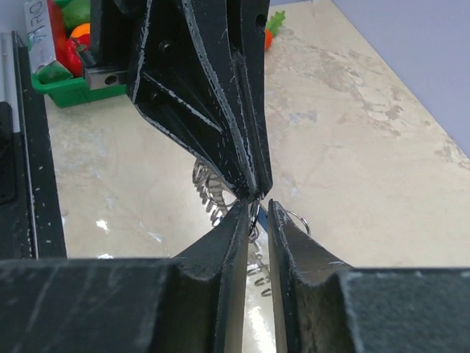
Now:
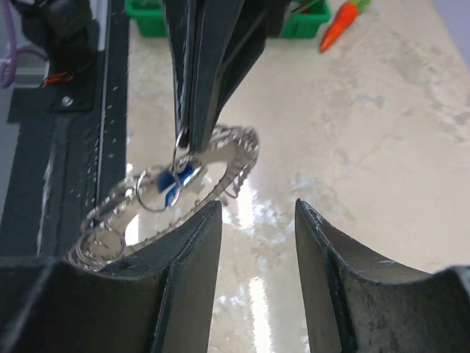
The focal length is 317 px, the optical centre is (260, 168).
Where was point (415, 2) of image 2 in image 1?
[325, 13]
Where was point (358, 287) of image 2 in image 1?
on the gripper
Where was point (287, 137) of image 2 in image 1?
hidden
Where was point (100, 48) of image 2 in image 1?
[16, 130]
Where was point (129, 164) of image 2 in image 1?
[69, 246]
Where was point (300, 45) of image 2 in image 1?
hidden
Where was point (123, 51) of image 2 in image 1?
[42, 127]
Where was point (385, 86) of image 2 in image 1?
[314, 99]
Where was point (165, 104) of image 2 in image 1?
[97, 173]
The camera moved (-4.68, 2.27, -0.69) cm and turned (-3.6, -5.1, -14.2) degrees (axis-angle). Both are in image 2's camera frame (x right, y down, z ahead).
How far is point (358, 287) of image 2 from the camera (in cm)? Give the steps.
Same point in image 1: it moves with the camera, so can't triangulate
Depth by eye ≈ 5.4 cm
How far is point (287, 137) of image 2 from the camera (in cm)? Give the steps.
Same point in image 1: hidden, so can't triangulate
Depth by eye ≈ 53.6 cm
